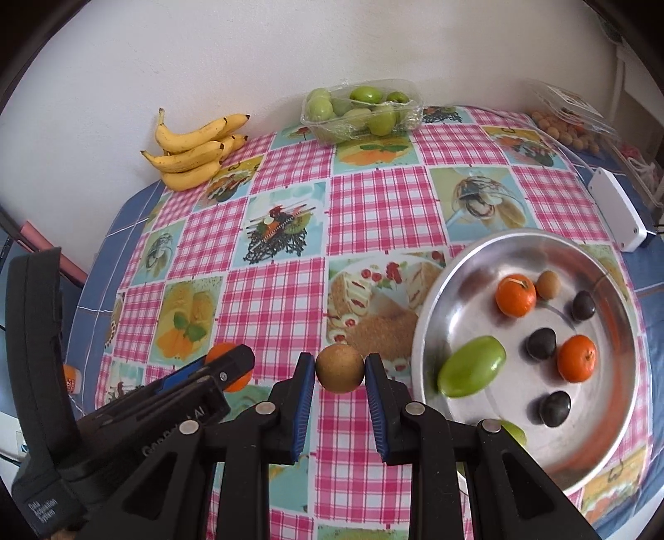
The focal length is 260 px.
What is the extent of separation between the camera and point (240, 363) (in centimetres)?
15.1

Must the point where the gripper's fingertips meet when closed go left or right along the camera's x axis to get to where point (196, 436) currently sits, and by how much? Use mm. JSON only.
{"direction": "left", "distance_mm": 44}

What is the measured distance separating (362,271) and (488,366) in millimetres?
142

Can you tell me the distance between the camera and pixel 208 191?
386 millimetres

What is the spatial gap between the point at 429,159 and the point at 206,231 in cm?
33.0

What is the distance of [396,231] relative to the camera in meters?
0.253

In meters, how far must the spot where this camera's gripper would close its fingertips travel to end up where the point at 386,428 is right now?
0.058

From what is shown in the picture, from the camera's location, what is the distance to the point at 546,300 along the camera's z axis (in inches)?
7.08

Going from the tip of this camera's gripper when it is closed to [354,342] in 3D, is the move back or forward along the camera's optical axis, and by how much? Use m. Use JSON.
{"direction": "forward", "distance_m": 0.086}

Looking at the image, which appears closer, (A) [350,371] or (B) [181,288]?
(A) [350,371]

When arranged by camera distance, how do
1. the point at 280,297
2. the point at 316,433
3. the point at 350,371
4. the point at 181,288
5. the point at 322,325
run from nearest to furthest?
the point at 350,371
the point at 316,433
the point at 322,325
the point at 280,297
the point at 181,288

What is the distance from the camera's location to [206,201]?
1.211ft

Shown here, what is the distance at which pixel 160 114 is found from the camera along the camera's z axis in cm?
32.8

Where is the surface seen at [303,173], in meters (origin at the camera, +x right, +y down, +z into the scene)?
(-0.046, -0.167, 0.327)

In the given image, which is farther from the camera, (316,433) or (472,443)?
(316,433)

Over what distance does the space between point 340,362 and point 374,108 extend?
346mm

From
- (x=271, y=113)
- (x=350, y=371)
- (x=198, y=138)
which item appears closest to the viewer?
(x=350, y=371)

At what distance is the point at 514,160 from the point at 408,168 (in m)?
0.160

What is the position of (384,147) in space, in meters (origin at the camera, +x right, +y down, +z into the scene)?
(0.067, -0.206, 0.316)

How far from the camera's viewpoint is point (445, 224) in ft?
0.794

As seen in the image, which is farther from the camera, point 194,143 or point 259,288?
point 194,143

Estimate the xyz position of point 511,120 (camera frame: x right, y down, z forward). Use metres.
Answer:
(0.313, -0.309, 0.297)

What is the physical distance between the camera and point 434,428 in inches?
2.69

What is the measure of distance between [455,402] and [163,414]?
19.0 cm

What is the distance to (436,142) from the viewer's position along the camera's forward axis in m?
0.301

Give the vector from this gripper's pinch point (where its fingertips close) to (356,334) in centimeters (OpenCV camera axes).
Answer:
(1.6, -0.1, 8.9)

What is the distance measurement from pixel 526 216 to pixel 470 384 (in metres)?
0.206
